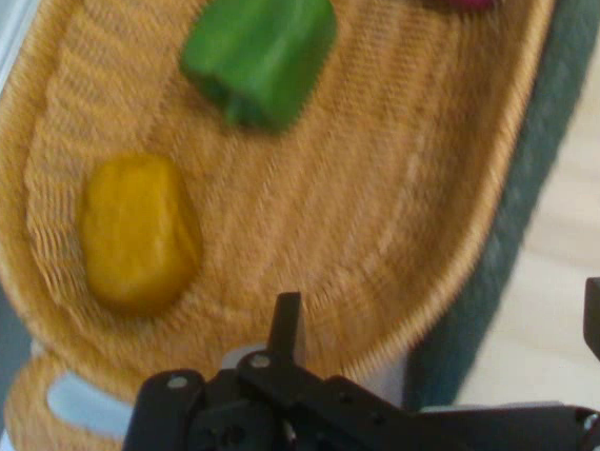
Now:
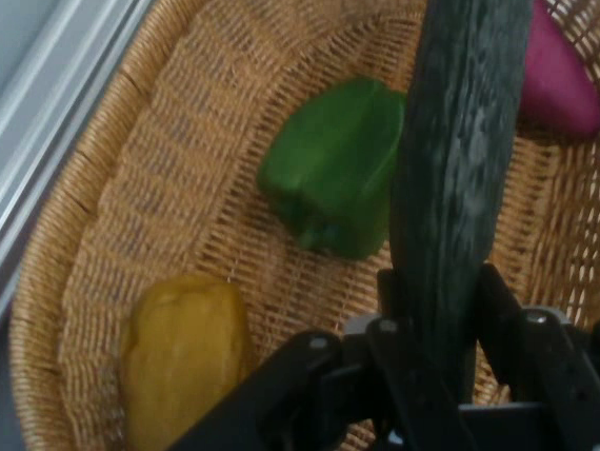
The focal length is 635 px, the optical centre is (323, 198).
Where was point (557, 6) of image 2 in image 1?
out of view
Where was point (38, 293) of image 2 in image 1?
[2, 175]
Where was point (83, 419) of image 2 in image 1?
[54, 275]
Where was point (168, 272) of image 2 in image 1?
[121, 153]
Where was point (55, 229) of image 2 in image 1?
[9, 120]
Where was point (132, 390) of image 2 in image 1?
[88, 248]
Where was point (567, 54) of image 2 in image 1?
out of view
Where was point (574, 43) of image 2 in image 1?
out of view
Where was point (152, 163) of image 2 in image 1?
[92, 57]
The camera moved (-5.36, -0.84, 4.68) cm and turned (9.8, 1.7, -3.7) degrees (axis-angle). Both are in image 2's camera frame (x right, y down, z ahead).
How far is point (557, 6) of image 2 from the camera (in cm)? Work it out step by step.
Match in image 1: out of view, so can't triangulate
Depth ≈ 33.9 cm
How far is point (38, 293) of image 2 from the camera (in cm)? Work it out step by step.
Match in image 1: (2, 175)
Lens distortion: small
Without the rotation = (2, 175) rotated by (-9.8, -1.7, 3.7) degrees = (-25, 263)
Shift in x = -25 - 38 = -63 px
Pixels from centre = -25 - 323 = -348 px
Depth = (focal length × move right - pixels from centre × move ahead) / shift = (635 × (-5.36) - (-348) × 4.68) / (-63) = (-3403.6 - (-1628.64)) / (-63) = -1774.96 / (-63) = 28.2 cm
